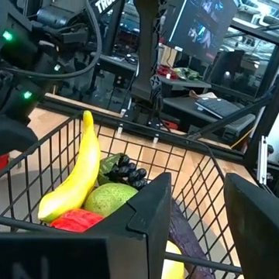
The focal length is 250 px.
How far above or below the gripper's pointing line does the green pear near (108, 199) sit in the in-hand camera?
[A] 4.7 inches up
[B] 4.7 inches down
B
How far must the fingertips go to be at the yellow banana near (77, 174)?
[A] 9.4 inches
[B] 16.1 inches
A
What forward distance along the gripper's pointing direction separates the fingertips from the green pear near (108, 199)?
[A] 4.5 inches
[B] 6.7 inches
B
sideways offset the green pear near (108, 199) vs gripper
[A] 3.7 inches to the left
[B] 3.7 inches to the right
A
